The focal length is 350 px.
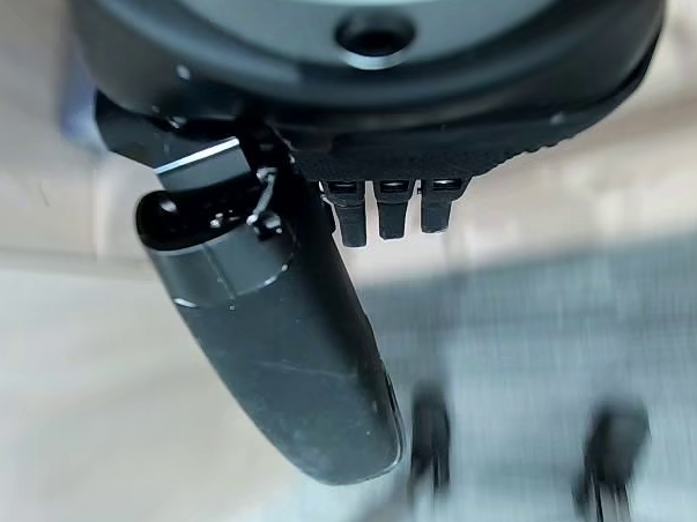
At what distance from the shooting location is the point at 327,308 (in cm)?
6.6

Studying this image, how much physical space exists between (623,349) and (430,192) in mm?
528

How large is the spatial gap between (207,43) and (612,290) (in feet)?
1.957

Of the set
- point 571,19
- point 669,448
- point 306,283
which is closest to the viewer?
point 571,19

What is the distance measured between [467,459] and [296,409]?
612 millimetres

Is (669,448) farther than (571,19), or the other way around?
(669,448)

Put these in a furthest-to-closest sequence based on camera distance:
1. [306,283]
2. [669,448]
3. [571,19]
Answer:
[669,448], [306,283], [571,19]

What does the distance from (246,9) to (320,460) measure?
8.6 centimetres

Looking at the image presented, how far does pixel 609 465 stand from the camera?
1.488ft

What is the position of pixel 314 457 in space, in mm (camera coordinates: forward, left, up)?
(81, 8, -47)

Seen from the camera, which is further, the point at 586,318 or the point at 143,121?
the point at 586,318

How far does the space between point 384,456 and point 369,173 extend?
0.068m

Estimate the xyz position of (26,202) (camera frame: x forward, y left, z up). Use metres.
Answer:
(0.321, 0.289, 0.052)

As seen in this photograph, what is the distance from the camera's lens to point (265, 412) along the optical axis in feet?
0.241

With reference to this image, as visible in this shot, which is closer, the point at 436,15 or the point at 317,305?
the point at 436,15

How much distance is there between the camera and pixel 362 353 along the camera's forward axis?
0.240 ft

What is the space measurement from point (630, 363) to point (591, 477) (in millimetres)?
169

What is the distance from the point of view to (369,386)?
7.5cm

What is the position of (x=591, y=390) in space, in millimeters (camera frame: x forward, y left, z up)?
(491, -349, -188)

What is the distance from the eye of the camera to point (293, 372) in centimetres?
6.8

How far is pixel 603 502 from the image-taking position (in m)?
0.440

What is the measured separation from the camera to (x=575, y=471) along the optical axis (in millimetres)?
493

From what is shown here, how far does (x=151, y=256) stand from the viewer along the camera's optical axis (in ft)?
0.187
